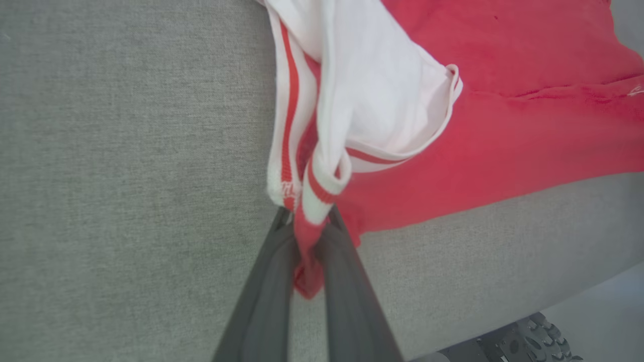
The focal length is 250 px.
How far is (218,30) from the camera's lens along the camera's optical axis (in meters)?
0.157

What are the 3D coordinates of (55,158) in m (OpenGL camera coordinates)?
(-0.143, 0.007, -0.127)

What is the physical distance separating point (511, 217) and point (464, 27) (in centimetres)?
16.6

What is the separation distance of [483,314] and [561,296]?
102mm

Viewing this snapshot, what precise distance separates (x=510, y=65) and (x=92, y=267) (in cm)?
33.6

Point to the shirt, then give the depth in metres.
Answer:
[502, 126], 0.196 metres

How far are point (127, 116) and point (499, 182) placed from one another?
0.877 feet

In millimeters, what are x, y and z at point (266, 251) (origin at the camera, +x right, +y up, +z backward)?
(-16, -23, -71)

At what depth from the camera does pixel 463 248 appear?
0.628 ft

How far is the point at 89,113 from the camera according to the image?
13.4cm

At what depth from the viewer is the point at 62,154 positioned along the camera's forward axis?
128 millimetres

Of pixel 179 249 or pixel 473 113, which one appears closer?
pixel 179 249

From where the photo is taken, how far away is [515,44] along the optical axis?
0.217m

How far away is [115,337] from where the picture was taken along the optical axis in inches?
5.05

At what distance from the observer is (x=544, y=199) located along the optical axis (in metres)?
0.218

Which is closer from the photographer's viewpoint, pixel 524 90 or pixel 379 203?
pixel 379 203

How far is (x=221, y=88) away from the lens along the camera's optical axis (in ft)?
0.501

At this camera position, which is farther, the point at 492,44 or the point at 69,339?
the point at 492,44
